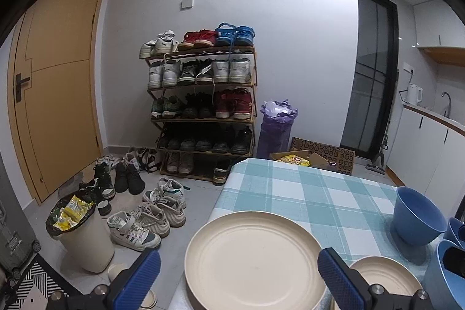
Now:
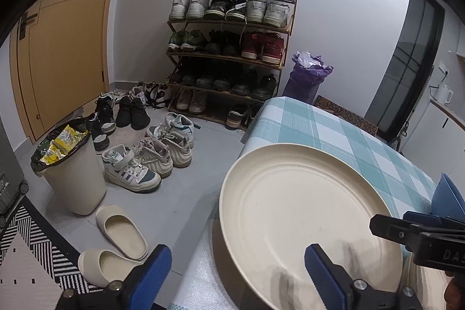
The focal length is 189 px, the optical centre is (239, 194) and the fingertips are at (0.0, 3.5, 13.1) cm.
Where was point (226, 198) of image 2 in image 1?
[189, 259]
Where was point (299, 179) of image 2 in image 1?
[245, 236]
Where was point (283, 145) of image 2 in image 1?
[233, 214]
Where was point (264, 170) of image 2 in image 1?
[219, 234]
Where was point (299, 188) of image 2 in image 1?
[244, 243]
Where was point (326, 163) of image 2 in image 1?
[269, 220]
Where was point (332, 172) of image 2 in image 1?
[275, 226]
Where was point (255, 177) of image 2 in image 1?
[211, 241]
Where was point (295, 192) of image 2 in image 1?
[241, 246]
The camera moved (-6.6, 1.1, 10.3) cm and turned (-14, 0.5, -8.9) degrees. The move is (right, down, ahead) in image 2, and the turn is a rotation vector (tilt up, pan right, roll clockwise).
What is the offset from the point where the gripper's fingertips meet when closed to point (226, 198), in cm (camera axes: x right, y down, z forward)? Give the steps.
Match in image 1: (189, 259)
Lens distortion: too large to triangulate
Depth by eye ≈ 14.4 cm
Right of the camera = (x - centre x) · depth / focal length = (226 - 239) · 14.4 / 189 = -1.0 cm
Down from the camera = (y - centre y) · depth / focal length = (198 - 194) · 14.4 / 189 = 0.3 cm
From the fingertips = (right, down, depth) - fingertips = (-1.0, 0.3, 14.4) - (0.0, 3.5, 13.1) = (-1.0, -3.2, 1.3) cm
Between the fingers? no
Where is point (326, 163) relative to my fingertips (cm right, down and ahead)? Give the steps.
Match in image 1: (269, 220)
Lens distortion: too large to triangulate
Depth by eye ≈ 21.6 cm
Right of the camera ≈ 10.9 cm
Down from the camera ≈ -3.8 cm
From the fingertips = (right, down, depth) - fingertips = (10.9, -3.8, 21.6) - (0.0, 3.5, 13.1) = (10.9, -7.3, 8.5) cm
Between the fingers? no
